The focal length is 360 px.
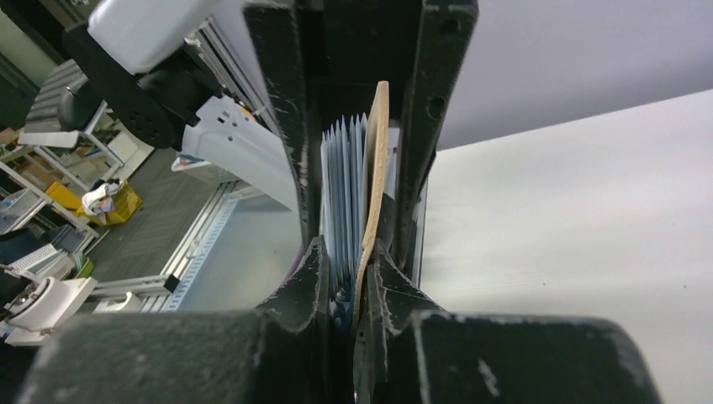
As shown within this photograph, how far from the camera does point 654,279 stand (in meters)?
0.374

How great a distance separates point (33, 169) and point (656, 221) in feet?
16.005

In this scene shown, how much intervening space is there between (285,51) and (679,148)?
55.1 cm

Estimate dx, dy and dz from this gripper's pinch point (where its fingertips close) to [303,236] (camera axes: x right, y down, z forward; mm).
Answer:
(-24, 0, 35)

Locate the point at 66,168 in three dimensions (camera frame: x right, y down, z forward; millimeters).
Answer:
(-3164, -379, 3946)

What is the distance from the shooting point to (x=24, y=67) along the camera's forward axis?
14.123 ft

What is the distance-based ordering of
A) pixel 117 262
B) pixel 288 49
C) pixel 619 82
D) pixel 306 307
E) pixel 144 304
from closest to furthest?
pixel 306 307 → pixel 288 49 → pixel 619 82 → pixel 144 304 → pixel 117 262

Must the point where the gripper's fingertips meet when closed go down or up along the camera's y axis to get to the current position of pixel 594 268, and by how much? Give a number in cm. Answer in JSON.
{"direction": "down", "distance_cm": 5.7}

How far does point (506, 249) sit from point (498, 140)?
0.233 meters

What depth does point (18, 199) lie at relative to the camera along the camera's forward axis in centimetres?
299.8

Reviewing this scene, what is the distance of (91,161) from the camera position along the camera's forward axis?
428.8cm

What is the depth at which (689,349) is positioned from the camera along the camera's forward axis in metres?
0.323

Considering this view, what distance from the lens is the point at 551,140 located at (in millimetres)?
572

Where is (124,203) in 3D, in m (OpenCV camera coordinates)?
(-2.054, -0.001, 3.226)

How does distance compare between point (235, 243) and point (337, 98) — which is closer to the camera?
point (337, 98)

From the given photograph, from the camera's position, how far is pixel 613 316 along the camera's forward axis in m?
0.367

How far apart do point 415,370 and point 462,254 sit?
19.36 inches

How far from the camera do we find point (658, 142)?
0.486 m

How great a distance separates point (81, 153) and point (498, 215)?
17.037 feet

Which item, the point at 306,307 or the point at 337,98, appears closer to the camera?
the point at 306,307

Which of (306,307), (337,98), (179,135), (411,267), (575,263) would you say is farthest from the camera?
(411,267)

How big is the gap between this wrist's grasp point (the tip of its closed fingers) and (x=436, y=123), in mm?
66

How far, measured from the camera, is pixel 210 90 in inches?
15.12

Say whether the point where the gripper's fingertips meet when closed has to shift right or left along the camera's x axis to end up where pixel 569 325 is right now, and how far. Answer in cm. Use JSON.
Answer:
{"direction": "right", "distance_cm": 2.1}

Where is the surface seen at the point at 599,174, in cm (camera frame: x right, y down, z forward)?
(33.3, -3.9, 49.2)

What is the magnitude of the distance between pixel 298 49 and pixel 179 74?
0.278 metres

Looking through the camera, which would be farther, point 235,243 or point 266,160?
point 235,243
